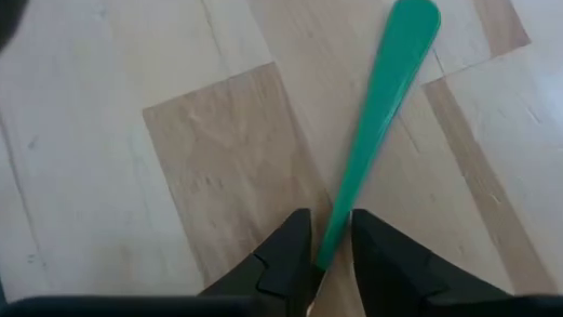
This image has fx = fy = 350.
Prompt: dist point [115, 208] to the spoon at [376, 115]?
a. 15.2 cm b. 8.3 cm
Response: b

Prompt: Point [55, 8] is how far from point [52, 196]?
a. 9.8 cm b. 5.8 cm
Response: b

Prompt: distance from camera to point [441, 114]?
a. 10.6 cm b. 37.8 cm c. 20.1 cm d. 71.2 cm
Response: a

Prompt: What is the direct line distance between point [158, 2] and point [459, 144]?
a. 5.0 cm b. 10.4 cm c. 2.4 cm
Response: b

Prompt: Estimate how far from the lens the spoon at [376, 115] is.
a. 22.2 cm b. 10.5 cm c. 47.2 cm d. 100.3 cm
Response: b

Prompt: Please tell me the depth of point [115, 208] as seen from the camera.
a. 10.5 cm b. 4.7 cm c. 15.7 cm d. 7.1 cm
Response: a

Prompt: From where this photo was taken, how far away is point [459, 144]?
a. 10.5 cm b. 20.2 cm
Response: a

